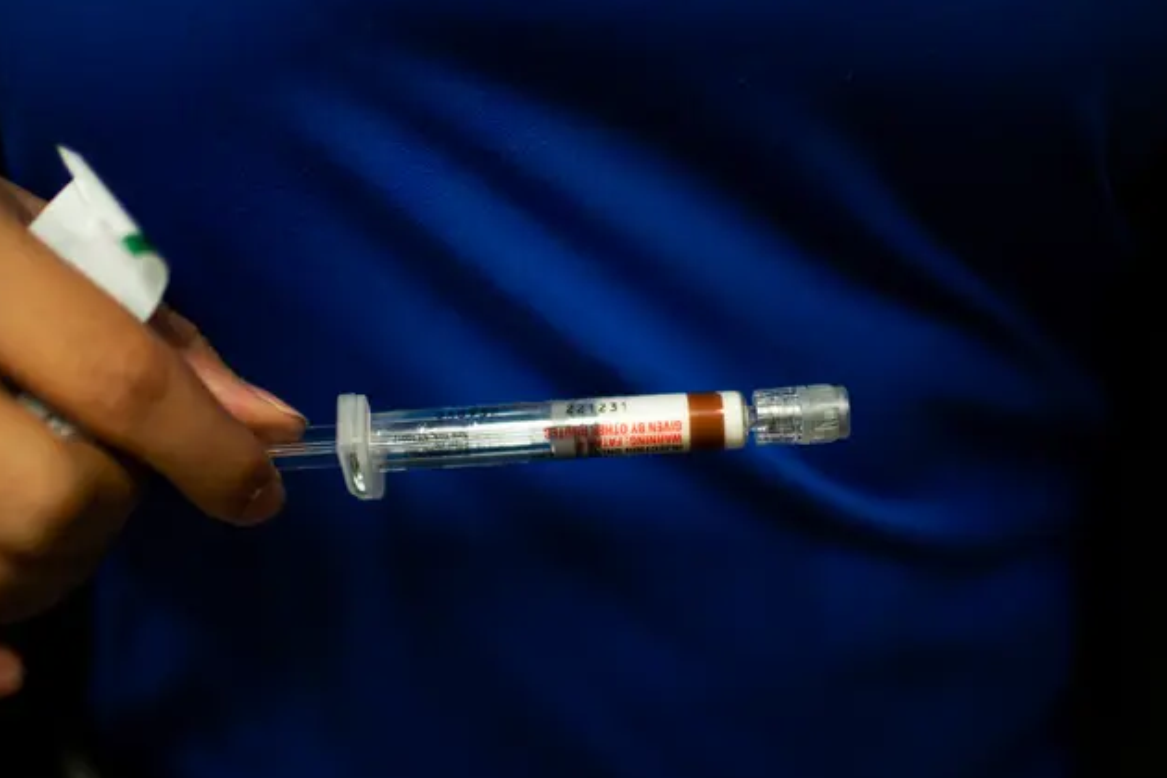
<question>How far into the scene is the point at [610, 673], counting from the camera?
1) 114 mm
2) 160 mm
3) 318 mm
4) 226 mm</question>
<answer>4</answer>
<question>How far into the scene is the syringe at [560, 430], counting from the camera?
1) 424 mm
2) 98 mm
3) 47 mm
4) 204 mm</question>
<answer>4</answer>
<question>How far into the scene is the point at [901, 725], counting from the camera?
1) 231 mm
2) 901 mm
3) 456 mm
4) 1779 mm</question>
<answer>1</answer>
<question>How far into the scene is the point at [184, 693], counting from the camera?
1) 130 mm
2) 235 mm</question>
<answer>2</answer>
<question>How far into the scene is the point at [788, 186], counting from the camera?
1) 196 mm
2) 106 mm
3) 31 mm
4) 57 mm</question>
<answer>1</answer>
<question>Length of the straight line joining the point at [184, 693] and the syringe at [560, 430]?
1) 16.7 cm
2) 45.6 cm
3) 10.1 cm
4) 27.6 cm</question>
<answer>3</answer>
